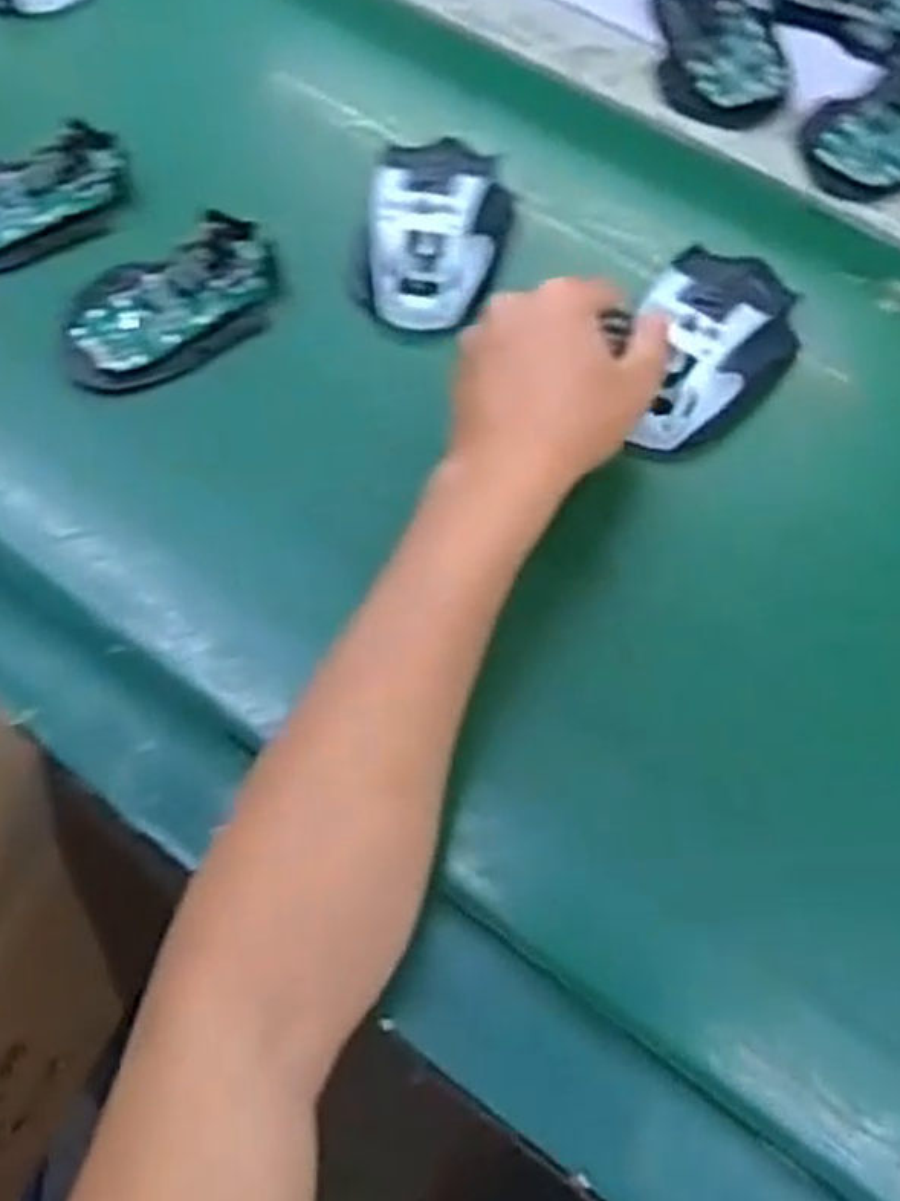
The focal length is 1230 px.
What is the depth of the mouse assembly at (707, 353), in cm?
57.3
